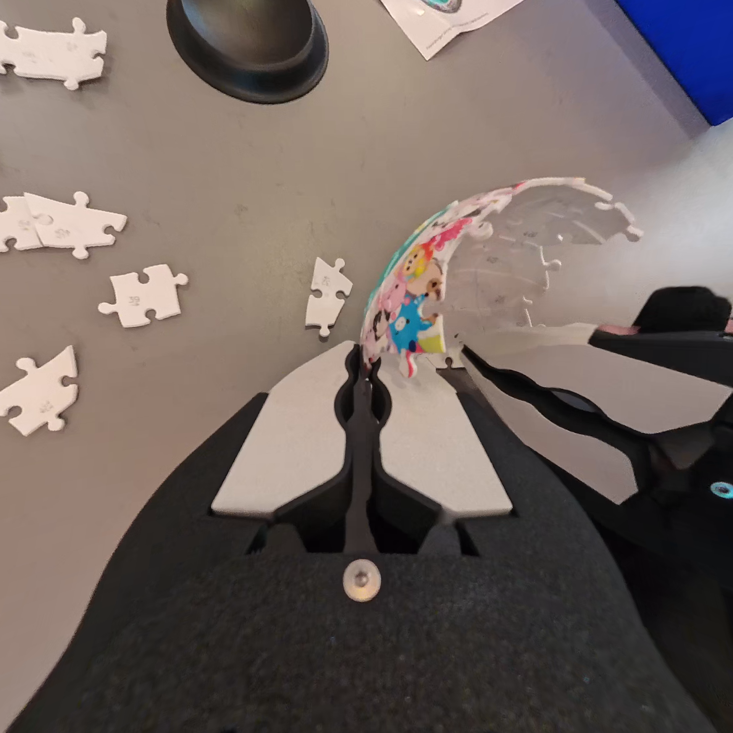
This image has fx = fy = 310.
measured depth of the spot at pixel (457, 425): 83 mm
measured depth of the spot at pixel (523, 75): 233 mm
the spot at pixel (212, 114) depth estimate: 176 mm
camera distance difference the spot at pixel (527, 267) vs the spot at pixel (133, 584): 113 mm
the spot at pixel (713, 347) depth from viewpoint: 96 mm
sensor-to-spot at pixel (28, 330) distance: 146 mm
the spot at pixel (133, 584) to the spot at pixel (28, 330) dist: 162 mm
distance from the spot at pixel (457, 425) to the spot at pixel (523, 75): 295 mm
